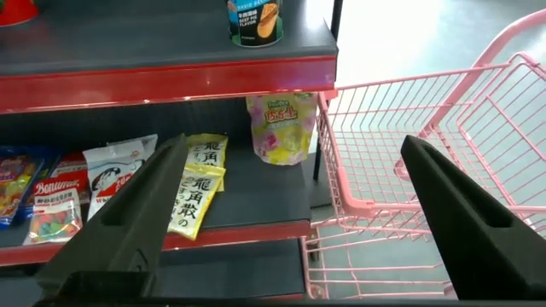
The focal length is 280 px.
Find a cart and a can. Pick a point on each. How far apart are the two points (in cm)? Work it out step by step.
Cart: at (491, 143), depth ≈ 145.7 cm
Can: at (254, 15), depth ≈ 30.0 cm
Difference across the image ≈ 116.4 cm
Depth difference = 145.7 - 30.0 = 115.7 cm
Straight-line distance = √(difference across the image² + depth difference²) = √(116.4² + 115.7²) = 164.1 cm
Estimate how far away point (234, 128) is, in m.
0.797
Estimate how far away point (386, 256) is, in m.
1.064
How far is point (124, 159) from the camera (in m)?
0.706
